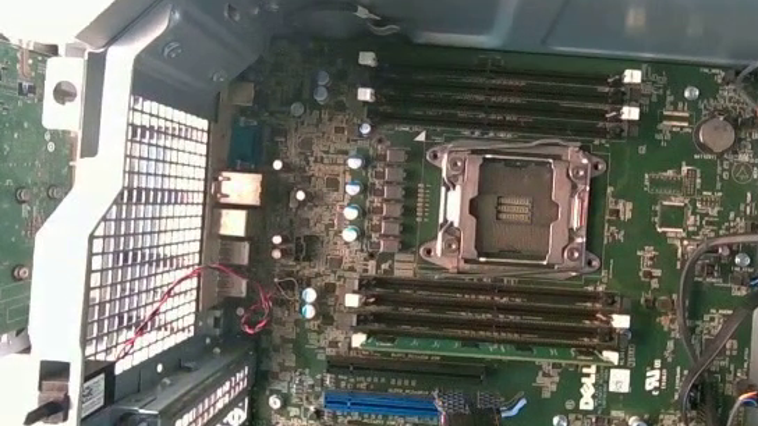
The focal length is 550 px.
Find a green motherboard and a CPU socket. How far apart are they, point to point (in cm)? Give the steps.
Green motherboard: pixel (35, 164), depth ≈ 28.8 cm
CPU socket: pixel (512, 198), depth ≈ 31.5 cm
Offset across the image ≈ 25.6 cm
Depth offset = 31.5 − 28.8 = 2.7 cm
Total distance = √(offset across the image² + depth offset²) = √(25.6² + 2.7²) = 25.7 cm
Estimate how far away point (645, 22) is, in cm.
26.3
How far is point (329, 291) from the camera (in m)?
0.32
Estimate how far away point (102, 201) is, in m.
0.18
